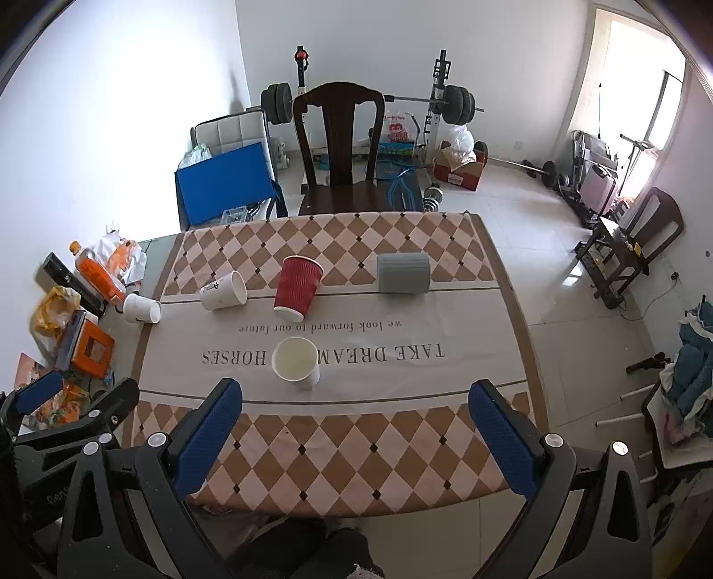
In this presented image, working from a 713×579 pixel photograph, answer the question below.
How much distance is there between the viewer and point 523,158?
2.236 m

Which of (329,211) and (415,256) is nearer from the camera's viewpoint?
(415,256)

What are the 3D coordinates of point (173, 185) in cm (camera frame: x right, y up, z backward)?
(-84.9, 55.1, -99.5)

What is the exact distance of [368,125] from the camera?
6.352ft

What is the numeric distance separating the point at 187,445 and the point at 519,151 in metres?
3.196

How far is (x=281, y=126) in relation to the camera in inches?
77.81

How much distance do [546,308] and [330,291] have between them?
1464 mm

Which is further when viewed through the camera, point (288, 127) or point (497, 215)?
point (288, 127)

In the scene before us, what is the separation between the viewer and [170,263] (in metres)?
0.651

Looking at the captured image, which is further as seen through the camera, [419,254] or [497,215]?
[497,215]

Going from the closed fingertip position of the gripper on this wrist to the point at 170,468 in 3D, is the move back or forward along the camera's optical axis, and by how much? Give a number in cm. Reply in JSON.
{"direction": "back", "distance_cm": 6.9}

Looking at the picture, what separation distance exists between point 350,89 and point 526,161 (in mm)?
2308

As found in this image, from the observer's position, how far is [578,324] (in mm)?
1326

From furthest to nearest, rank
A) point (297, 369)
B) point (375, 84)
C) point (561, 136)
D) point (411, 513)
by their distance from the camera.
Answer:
point (561, 136) > point (375, 84) > point (411, 513) > point (297, 369)

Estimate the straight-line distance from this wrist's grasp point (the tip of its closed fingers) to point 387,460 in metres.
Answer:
0.368

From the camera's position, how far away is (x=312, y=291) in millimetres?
537

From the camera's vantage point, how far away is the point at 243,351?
518 mm

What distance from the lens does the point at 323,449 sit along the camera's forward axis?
16.59 inches

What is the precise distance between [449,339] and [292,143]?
234.3 centimetres

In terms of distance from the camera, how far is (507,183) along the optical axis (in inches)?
83.78

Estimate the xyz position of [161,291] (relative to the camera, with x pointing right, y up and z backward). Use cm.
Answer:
(-51.0, 2.9, -60.0)

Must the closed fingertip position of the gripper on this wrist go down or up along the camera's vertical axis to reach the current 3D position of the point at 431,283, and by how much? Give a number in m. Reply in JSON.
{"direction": "up", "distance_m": 0.079}

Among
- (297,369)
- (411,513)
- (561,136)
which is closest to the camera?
(297,369)

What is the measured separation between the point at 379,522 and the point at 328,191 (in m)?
1.555

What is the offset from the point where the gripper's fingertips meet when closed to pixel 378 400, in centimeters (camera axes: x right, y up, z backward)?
(4.2, -13.7, -34.0)

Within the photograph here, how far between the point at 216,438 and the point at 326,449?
38.9 centimetres

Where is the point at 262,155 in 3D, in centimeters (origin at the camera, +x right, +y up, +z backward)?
(-44.1, 70.8, -112.7)
